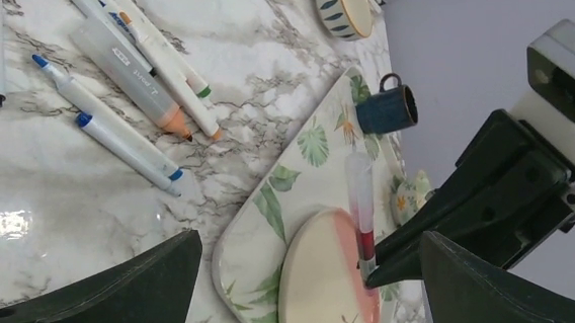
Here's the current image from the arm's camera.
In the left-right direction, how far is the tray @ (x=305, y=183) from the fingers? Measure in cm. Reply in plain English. 1.7 centimeters to the left, roughly.
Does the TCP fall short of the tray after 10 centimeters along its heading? Yes.
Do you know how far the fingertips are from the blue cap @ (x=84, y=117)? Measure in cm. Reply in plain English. It measures 17.8 centimeters.
